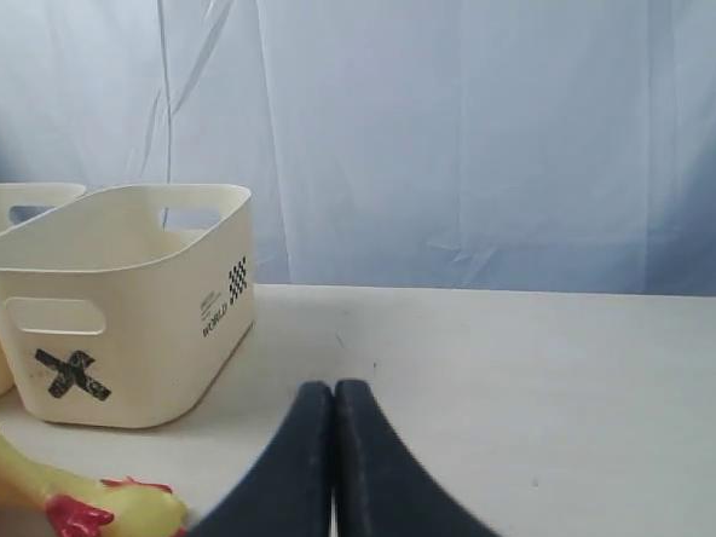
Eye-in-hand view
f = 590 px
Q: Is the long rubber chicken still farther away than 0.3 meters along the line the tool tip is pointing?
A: No.
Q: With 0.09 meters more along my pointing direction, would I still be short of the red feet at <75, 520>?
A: Yes.
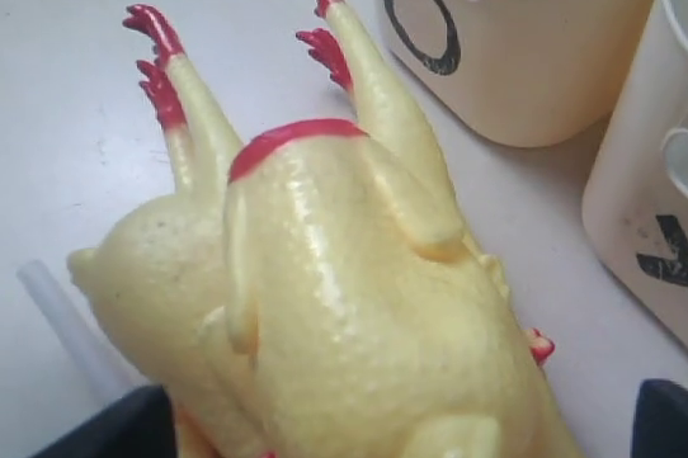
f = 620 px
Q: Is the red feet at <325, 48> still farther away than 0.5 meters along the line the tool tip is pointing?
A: No.
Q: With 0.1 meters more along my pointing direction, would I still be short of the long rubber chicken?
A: No.
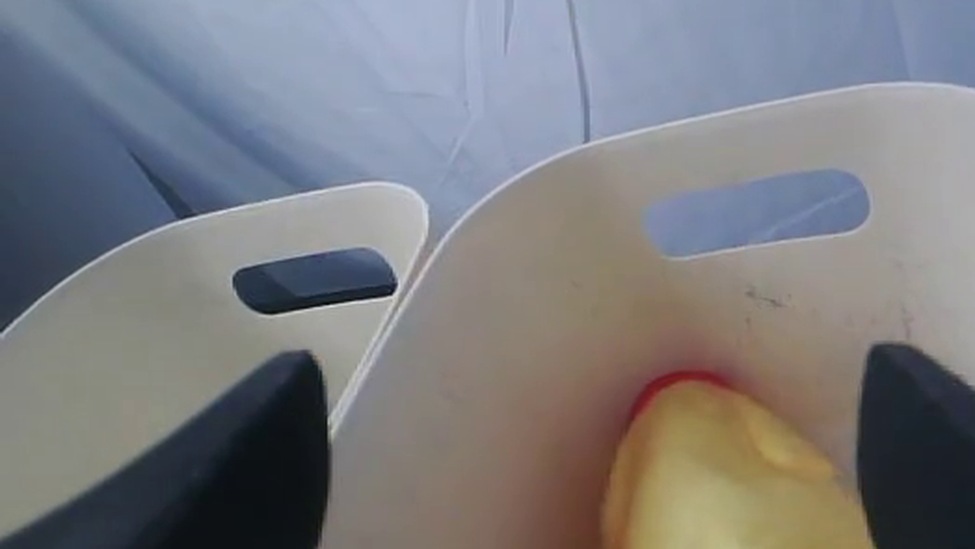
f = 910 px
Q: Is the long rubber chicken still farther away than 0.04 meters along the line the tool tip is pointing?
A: Yes.
